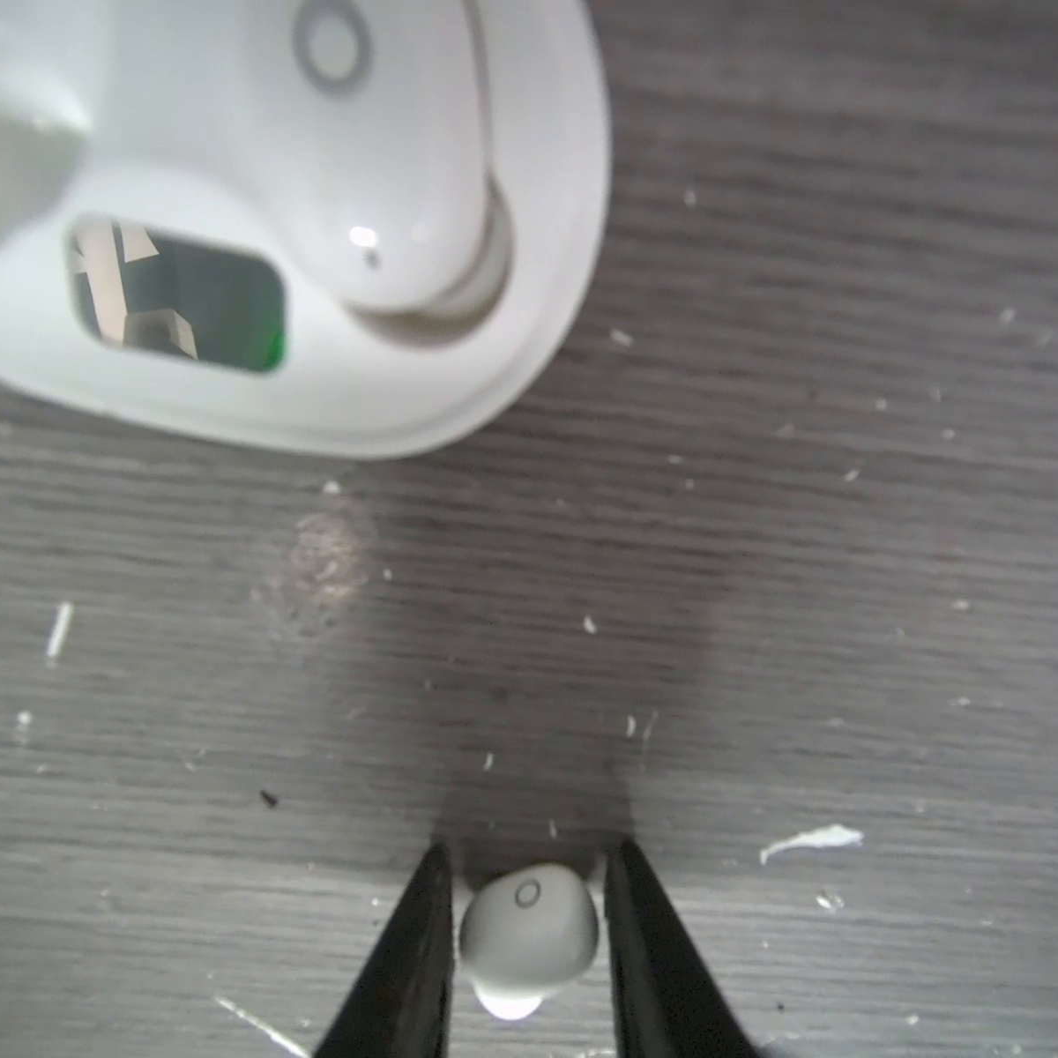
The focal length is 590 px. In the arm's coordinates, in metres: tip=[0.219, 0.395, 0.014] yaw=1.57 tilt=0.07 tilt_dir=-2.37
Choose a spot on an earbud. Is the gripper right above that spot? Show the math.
Earbud: at (529, 923)
Where the gripper would land: (528, 874)
Error right in the picture ~ 0.000 m
Error up in the picture ~ -0.003 m
Picture right, in the arm's axes = (cos(yaw), sin(yaw)) = (cos(1.57), sin(1.57)) = (0.001, 1.000)
Picture up, in the arm's axes = (-sin(yaw), cos(yaw)) = (-1.000, 0.001)
Move = error right * picture right + error up * picture up = 0.000 * (0.001, 1.000) + (-0.003) * (-1.000, 0.001) = (0.003, 0.000) m
New position = tip + move = (0.219, 0.395) + (0.003, 0.000) = (0.222, 0.395) m
Distance to move = sqrt(0.003**2 + 0.000**2) = 0.003 m
Lined up (within 0.02 m)? 0.003 < 0.02, so yes
